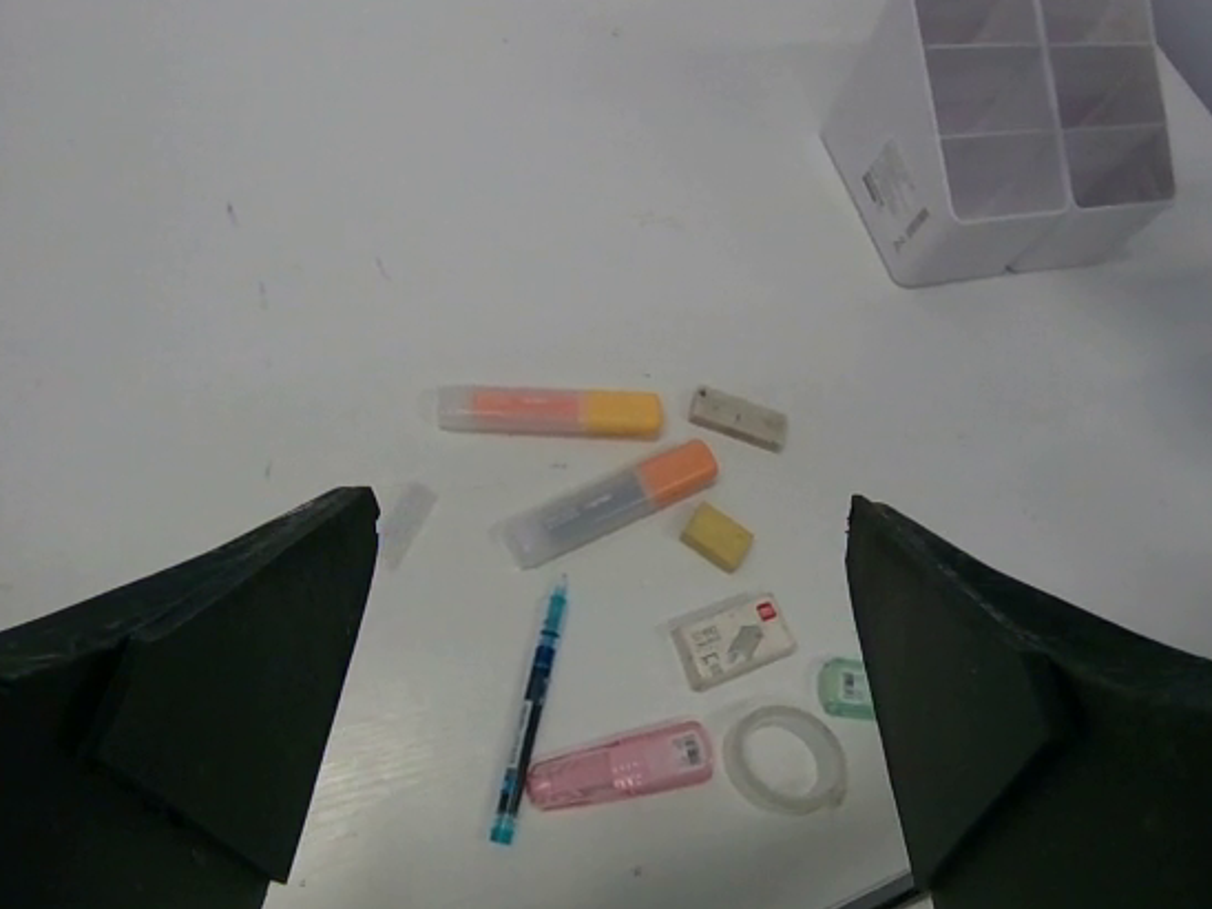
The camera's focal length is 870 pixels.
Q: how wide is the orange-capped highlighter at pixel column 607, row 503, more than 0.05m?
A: Nope
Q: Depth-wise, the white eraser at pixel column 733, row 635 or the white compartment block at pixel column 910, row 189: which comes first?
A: white eraser
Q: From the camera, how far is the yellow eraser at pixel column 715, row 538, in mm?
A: 449
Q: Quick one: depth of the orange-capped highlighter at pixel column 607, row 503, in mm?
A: 440
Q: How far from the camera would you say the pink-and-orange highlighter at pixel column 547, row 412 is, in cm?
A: 45.5
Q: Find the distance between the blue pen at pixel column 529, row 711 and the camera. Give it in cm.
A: 39.3
